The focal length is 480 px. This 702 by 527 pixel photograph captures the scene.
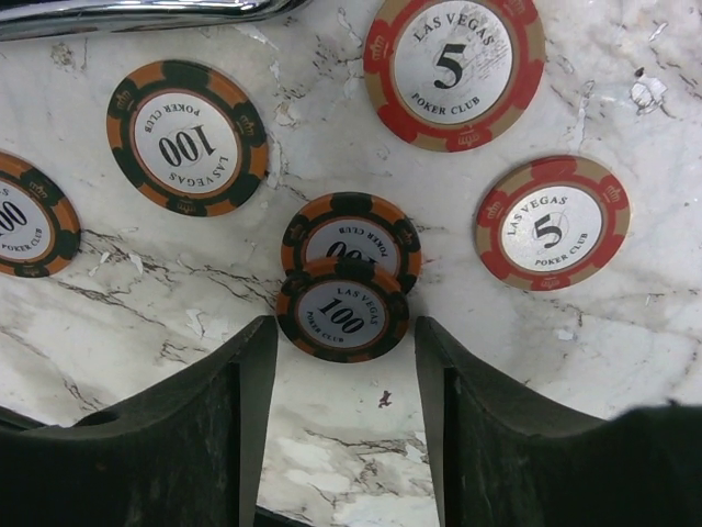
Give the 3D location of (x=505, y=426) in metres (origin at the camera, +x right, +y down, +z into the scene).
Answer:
(0.020, 0.021, 0.062)

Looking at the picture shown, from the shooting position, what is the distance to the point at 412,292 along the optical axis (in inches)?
5.64

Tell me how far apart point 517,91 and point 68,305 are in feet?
0.49

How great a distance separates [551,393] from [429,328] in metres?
0.07

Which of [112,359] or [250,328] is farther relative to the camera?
[112,359]

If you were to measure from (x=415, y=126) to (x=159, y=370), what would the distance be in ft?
0.40

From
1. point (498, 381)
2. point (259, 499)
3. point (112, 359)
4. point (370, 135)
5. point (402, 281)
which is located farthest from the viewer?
point (259, 499)

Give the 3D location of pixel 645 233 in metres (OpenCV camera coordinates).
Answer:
(0.080, -0.008, 0.127)

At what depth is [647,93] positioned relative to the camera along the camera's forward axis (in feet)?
0.35

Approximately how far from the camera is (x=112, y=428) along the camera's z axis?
65mm

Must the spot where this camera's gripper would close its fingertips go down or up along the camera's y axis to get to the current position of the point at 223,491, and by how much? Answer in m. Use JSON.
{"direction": "down", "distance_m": 0.023}

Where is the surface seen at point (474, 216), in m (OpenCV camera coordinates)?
(0.033, -0.013, 0.128)

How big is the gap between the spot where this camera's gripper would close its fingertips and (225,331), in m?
0.04

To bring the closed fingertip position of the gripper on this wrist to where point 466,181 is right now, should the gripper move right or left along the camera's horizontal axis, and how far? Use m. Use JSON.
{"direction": "right", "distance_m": 0.031}

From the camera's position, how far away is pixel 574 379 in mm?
158

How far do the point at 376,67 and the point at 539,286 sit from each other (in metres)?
0.08

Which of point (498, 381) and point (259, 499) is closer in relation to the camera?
point (498, 381)

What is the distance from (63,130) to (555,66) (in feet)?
0.40

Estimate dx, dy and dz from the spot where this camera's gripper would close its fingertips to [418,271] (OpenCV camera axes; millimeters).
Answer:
(20, -17, -13)

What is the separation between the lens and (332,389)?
0.555 ft

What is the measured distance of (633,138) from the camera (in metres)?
0.11

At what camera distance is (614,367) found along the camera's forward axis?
0.506 feet

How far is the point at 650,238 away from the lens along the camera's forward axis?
127 mm

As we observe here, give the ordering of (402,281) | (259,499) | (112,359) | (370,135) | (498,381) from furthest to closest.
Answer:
(259,499) → (112,359) → (402,281) → (370,135) → (498,381)

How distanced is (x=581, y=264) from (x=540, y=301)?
0.02m

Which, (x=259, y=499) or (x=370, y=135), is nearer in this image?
(x=370, y=135)

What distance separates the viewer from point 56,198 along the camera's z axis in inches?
5.23
